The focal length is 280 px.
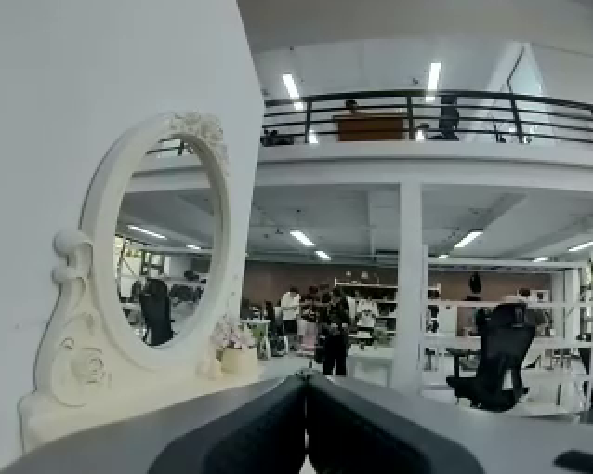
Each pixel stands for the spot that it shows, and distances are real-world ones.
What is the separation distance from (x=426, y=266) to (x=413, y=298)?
1.151 feet

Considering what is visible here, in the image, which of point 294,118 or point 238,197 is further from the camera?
point 294,118

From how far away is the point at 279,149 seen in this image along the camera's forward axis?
316.7 centimetres

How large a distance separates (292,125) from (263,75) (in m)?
2.068

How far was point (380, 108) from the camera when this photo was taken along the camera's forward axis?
3241mm

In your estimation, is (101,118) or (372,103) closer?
(101,118)

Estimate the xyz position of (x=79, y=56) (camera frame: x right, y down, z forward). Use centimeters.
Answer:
(-39.8, -33.0, 38.7)

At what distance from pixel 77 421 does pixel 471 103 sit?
13.853ft

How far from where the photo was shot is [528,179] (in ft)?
7.891

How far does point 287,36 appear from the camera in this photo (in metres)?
3.654

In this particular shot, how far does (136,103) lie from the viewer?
54.2 cm

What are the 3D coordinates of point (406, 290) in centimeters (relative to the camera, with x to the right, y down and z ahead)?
(104.6, 51.5, 254.4)

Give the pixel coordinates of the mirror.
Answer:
(153, 283)

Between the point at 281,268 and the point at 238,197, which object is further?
the point at 281,268

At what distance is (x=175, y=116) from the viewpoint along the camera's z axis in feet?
2.060

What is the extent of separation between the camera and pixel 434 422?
0.217 ft

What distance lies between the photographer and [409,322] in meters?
2.476

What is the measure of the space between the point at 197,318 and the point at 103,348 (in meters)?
0.364
